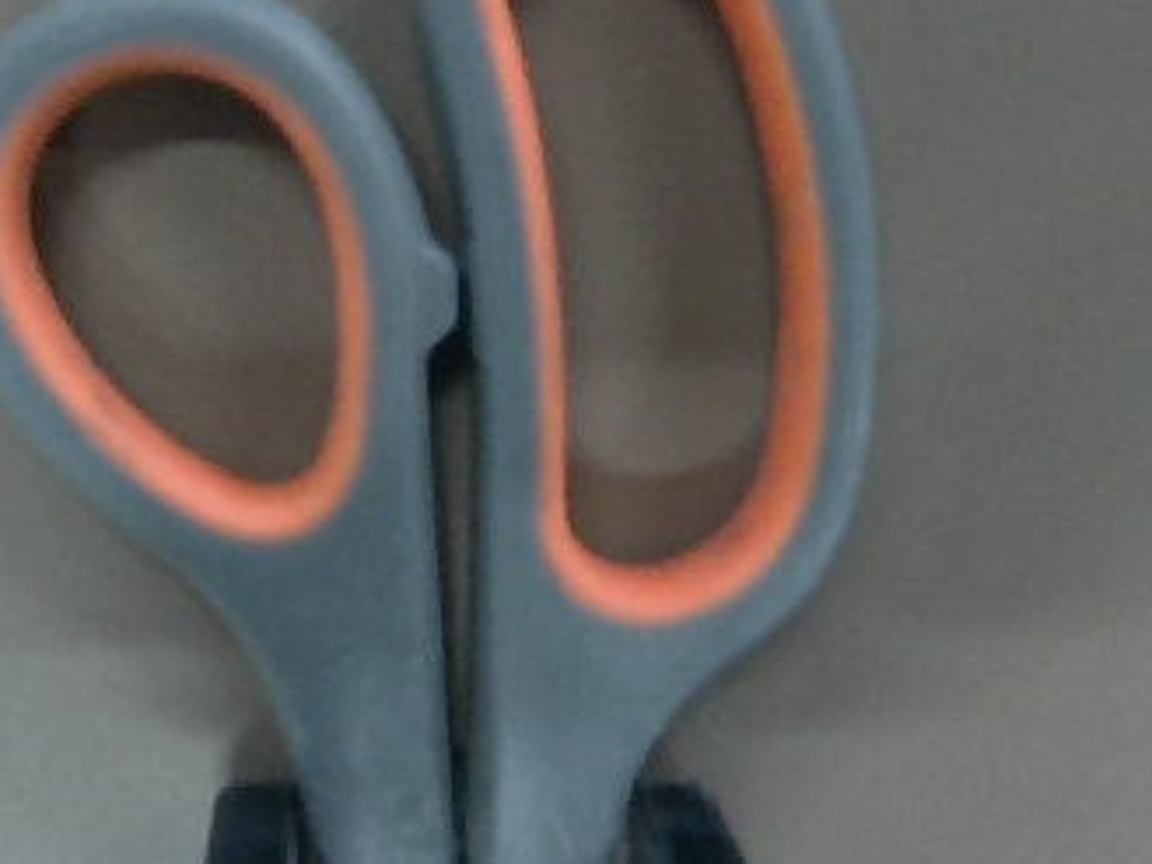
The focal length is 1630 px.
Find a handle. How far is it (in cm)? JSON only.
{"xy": [600, 645], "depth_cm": 14.2}
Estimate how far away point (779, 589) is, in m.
0.143
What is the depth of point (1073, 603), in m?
0.152
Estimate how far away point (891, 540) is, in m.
0.150
